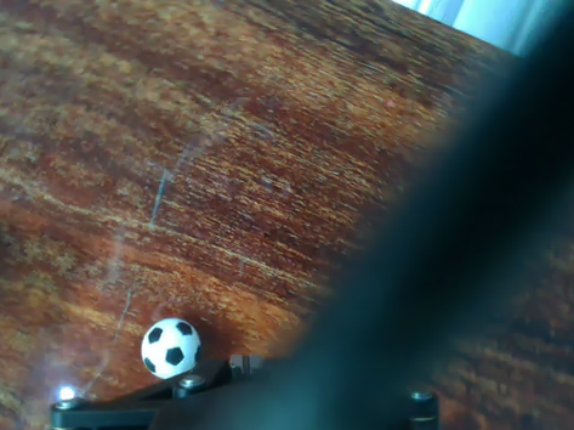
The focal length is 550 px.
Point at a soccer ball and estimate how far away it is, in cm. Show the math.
Position in the image: (171, 339)
Edge pixels: (141, 357), (198, 338)
Apparent size = sqrt((198 - 141)**2 + (357 - 338)**2) = 60 px
Physical size ~ 3.4 cm
Depth = focal length * physical size / apparent size = 550 * 3.4 / 60 = 31.2 cm
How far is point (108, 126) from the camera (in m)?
0.33
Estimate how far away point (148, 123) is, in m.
0.33
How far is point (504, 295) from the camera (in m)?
0.35
